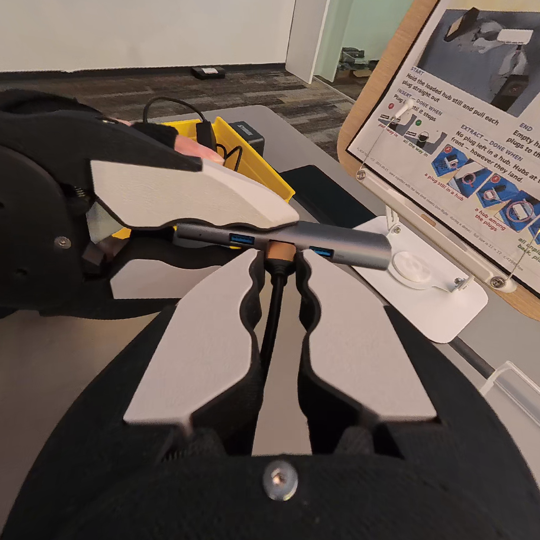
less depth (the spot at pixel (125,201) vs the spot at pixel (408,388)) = the spot at pixel (408,388)
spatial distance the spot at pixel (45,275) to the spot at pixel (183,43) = 315.2 cm
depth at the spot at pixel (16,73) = 217.5 cm
